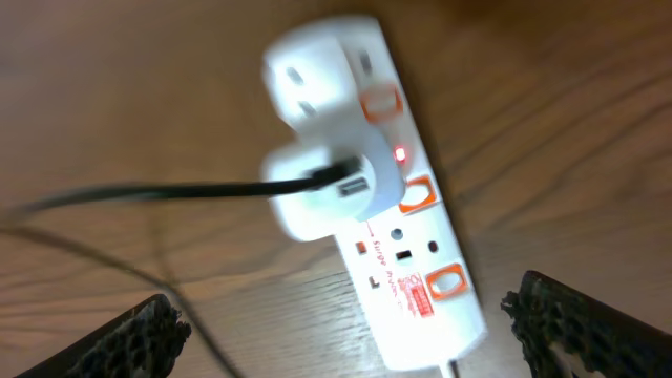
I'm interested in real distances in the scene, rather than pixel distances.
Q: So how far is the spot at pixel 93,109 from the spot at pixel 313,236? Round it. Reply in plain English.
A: Roughly 8 in in a straight line.
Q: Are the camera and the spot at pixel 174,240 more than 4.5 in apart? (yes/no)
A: Yes.
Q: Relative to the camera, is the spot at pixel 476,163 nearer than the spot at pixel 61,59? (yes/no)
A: Yes.
